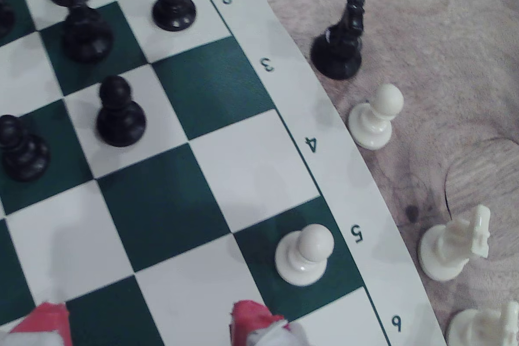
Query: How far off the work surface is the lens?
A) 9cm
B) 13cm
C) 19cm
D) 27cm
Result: C
